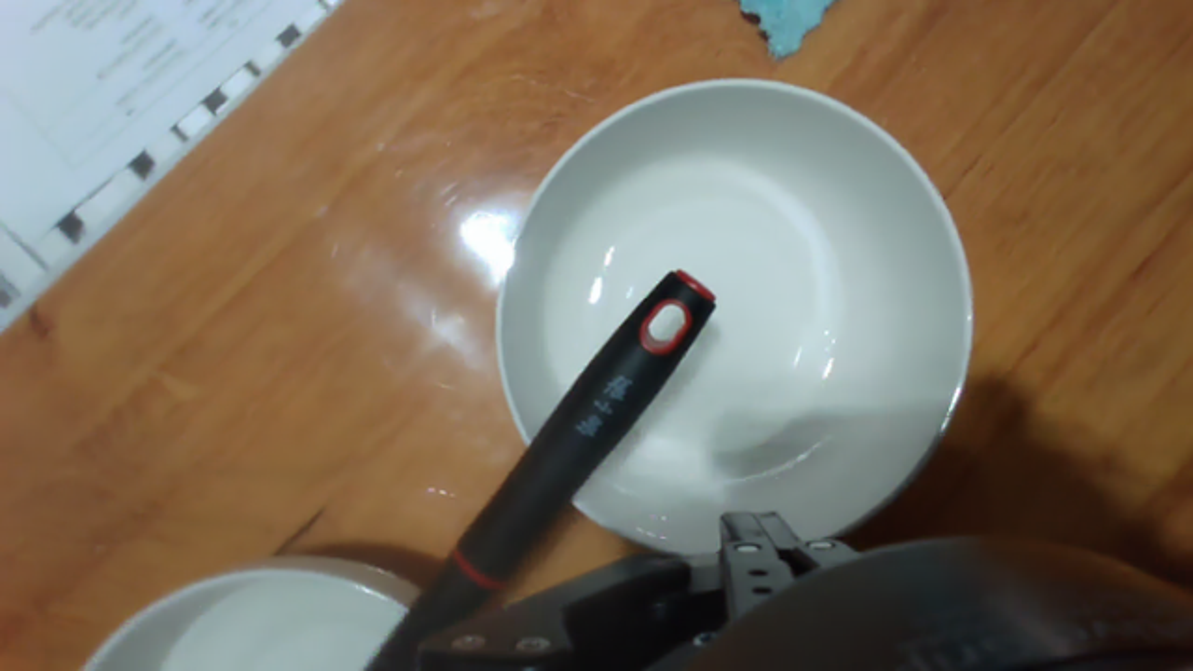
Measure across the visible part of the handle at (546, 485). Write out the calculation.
Physical size ≈ 2.2 cm
Endpoints: (519, 464), (567, 502)
Size in the image = √((567 - 519)² + (502 - 464)²) = 61 px
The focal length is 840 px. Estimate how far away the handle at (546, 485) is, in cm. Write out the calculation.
Distance = focal length × physical size / size in the image = 840 × 2.2 / 61 = 30.3 cm
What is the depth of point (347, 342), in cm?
40.3
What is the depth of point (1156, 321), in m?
0.41
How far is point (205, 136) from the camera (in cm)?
40.2
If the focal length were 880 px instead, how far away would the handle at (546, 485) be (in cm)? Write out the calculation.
Distance = focal length × physical size / size in the image = 880 × 2.2 / 61 = 31.7 cm
